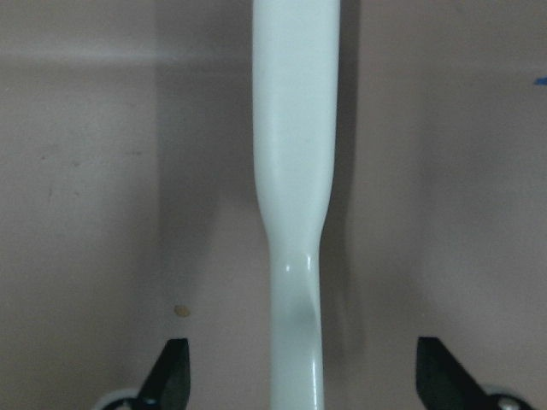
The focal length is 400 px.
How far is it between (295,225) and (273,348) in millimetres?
58

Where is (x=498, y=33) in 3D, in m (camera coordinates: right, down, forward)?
(0.132, -0.102, 0.233)

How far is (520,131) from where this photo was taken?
0.240 m

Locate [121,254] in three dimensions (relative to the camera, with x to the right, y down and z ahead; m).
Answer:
(-0.095, 0.029, 0.244)

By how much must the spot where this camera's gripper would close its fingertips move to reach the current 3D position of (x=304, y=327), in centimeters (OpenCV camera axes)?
(0.1, -0.2, 2.2)

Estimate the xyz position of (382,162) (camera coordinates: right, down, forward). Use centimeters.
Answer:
(6.5, -2.7, 24.1)

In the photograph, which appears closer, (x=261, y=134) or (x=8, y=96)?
(x=261, y=134)

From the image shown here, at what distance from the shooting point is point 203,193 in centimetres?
24.1

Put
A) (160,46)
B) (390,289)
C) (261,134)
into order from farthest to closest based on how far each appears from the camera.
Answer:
(390,289) > (160,46) > (261,134)

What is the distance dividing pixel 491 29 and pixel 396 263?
0.493ft

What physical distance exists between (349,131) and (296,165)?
0.238 ft

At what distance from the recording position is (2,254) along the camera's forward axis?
243mm

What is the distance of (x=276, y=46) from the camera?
174 millimetres

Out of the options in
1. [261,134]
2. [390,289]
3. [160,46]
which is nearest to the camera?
[261,134]

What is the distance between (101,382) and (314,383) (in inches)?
5.94

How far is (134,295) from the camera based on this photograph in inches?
9.74

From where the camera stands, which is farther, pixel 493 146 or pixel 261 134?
pixel 493 146

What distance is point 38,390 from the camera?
0.253 m

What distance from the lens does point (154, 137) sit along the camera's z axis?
236 millimetres

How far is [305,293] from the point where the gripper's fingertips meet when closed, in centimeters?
2.9

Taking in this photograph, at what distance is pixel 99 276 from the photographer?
0.805 feet

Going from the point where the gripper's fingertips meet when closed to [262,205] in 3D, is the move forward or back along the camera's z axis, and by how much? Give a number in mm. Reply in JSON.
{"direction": "forward", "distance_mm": 26}

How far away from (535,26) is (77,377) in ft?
1.164

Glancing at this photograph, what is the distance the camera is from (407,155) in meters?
0.241

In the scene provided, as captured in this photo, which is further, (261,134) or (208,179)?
(208,179)

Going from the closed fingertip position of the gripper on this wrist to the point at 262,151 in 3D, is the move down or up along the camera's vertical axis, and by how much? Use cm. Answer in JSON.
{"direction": "up", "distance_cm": 8.3}

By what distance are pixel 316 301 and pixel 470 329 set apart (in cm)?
13.1
